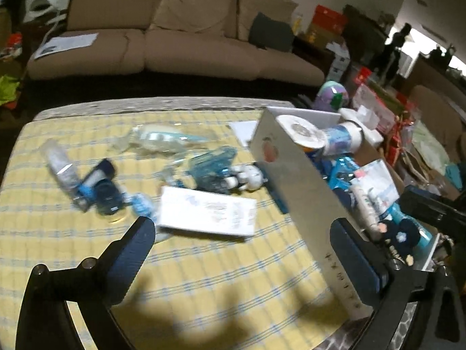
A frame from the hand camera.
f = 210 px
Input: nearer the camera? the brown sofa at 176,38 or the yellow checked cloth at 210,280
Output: the yellow checked cloth
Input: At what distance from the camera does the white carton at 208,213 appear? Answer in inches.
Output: 10.4 in.
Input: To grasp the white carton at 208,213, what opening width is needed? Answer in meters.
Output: Looks like 0.054 m.
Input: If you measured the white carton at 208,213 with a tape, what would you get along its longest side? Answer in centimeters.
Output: It's 13.3 cm long.
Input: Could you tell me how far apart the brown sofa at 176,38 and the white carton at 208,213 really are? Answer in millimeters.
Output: 1049 mm
